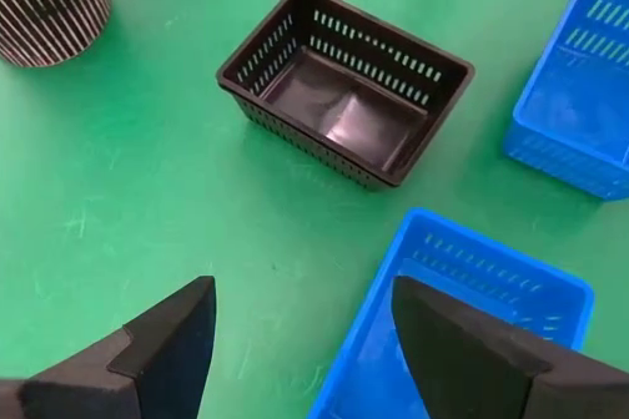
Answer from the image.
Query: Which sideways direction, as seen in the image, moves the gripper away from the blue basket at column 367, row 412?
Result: Left.
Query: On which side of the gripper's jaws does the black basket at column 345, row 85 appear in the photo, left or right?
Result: Right.
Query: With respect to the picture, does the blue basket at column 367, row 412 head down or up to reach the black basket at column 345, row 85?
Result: Up.
